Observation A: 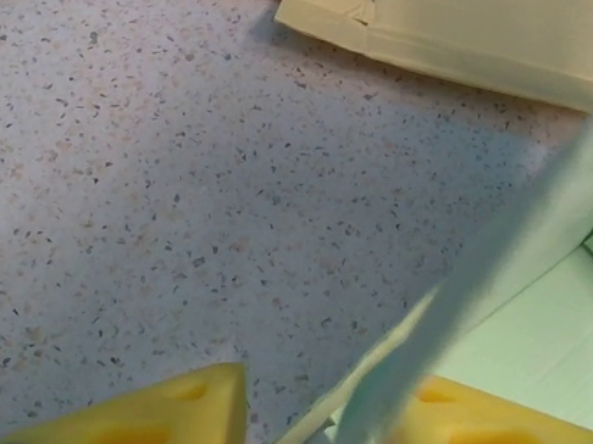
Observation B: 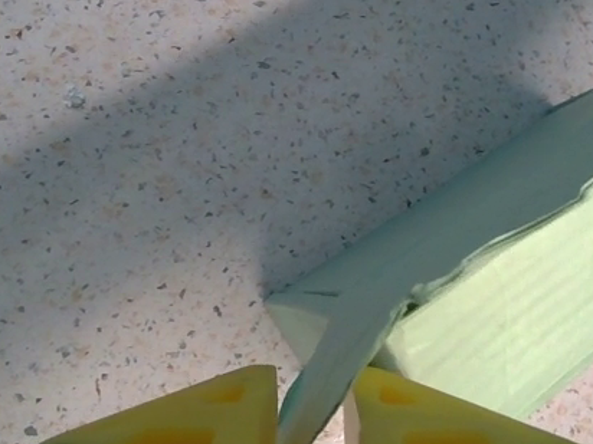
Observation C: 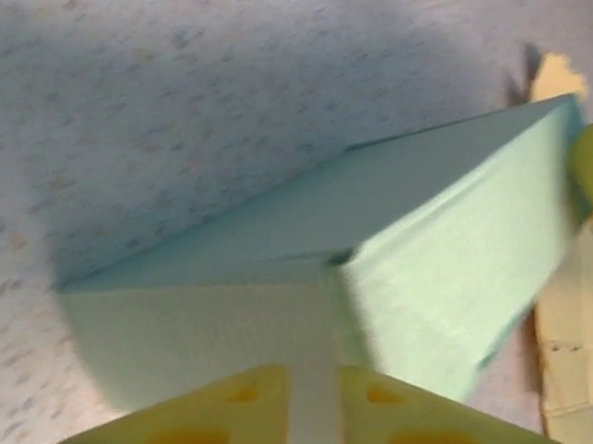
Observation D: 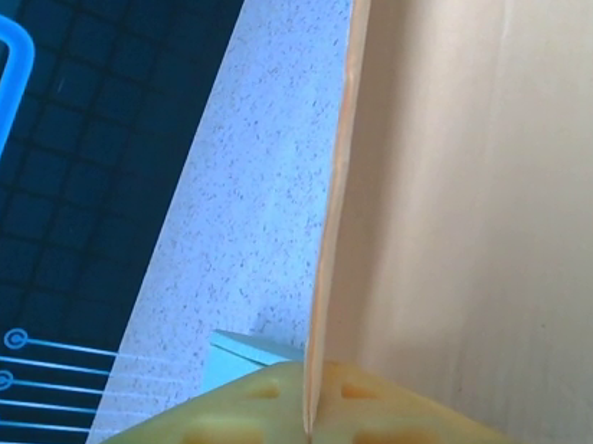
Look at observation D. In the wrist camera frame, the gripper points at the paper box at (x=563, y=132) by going up.
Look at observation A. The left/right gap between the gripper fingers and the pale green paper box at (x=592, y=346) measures 10.9 cm to the right.
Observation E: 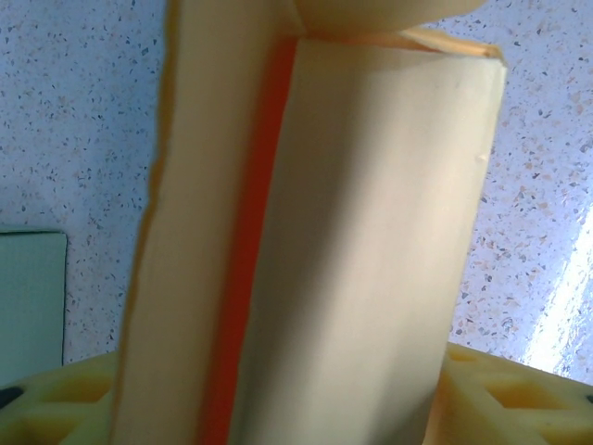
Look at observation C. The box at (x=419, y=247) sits 3.3 cm from the gripper's fingertips.
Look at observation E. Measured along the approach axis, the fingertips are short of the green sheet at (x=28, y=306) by 7.7 cm.
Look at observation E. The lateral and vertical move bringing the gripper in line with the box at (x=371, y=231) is 1.1 cm to the right and 4.5 cm up.
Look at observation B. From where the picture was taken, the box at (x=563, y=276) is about 11.8 cm away.
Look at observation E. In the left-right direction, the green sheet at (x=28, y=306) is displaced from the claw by 14.4 cm to the left.
